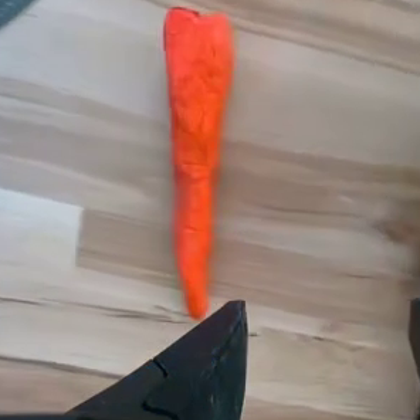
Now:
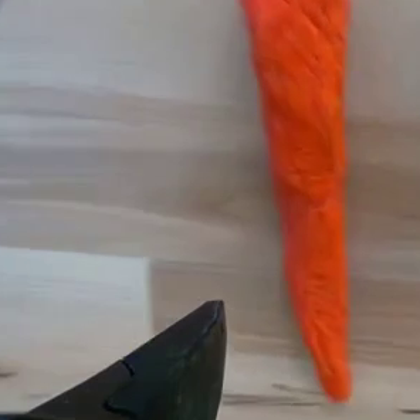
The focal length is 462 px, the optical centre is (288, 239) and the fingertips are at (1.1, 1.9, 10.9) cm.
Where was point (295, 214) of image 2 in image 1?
[183, 190]
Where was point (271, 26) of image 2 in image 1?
[182, 78]
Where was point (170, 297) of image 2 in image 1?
[93, 235]
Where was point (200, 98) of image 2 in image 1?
[131, 109]
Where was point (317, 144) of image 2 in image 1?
[200, 148]
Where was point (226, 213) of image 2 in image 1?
[139, 184]
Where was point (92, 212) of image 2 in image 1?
[49, 169]
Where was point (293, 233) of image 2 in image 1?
[180, 202]
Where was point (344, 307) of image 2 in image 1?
[208, 257]
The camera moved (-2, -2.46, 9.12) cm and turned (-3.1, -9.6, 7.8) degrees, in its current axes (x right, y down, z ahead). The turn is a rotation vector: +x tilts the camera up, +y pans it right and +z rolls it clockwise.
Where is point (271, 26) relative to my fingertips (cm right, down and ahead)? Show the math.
Same point in image 1: (182, 78)
Lens distortion: small
With the camera's turn undone = (182, 78) rotated by (3.1, 9.6, -7.8) degrees = (238, 65)
Parallax in y = 65 - 26 = 39 px
Pixels from centre = 65 - 239 = -174 px
Depth = (focal length × move down - pixels from centre × move ahead) / parallax = (462 × (-2.46) - (-174) × 9.12) / 39 = (-1136.52 - (-1586.88)) / 39 = 450.36 / 39 = 11.5 cm
Right of the camera = (x - centre x) × depth / focal length = (271 - 288) × 11.5 / 462 = -0.4 cm
Down from the camera = (y - centre y) × depth / focal length = (26 - 239) × 11.5 / 462 = -5.3 cm
Offset = (right, down, depth) - fingertips = (-0.4, -5.3, 11.5) - (1.1, 1.9, 10.9) = (-1.5, -7.2, 0.6) cm
Between the fingers? no
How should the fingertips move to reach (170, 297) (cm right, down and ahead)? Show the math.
Same point in image 1: (93, 235)
Lens distortion: small
With the camera's turn undone = (93, 235) rotated by (3.1, 9.6, -7.8) degrees = (178, 231)
Parallax in y = 231 - 297 = -66 px
Pixels from centre = 231 - 239 = -8 px
Depth = (focal length × move down - pixels from centre × move ahead) / parallax = (462 × (-2.46) - (-8) × 9.12) / (-66) = (-1136.52 - (-72.96)) / (-66) = -1063.56 / (-66) = 16.1 cm
Right of the camera = (x - centre x) × depth / focal length = (170 - 288) × 16.1 / 462 = -4.1 cm
Down from the camera = (y - centre y) × depth / focal length = (297 - 239) × 16.1 / 462 = 2.0 cm
Offset = (right, down, depth) - fingertips = (-4.1, 2.0, 16.1) - (1.1, 1.9, 10.9) = (-5.2, 0.1, 5.2) cm
Between the fingers? no
